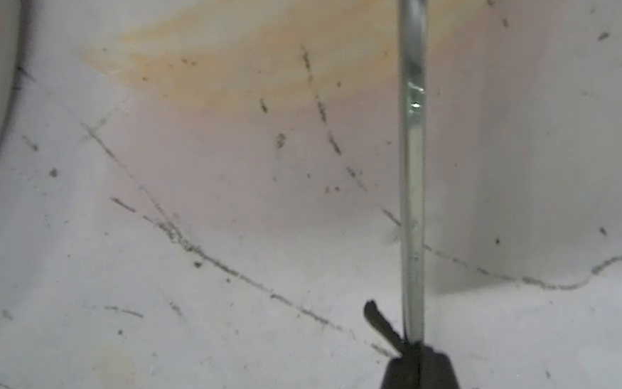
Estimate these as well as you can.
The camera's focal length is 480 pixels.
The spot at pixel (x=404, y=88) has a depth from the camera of 98mm.
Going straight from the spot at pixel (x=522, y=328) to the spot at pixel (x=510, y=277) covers 13mm.
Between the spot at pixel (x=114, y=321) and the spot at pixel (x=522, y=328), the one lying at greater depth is the spot at pixel (x=114, y=321).
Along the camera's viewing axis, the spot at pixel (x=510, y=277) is 106mm out.
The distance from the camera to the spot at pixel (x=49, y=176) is 138mm.
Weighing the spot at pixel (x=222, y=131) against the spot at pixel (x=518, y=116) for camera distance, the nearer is the spot at pixel (x=518, y=116).
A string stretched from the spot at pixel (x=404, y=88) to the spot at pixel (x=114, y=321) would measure 101mm.
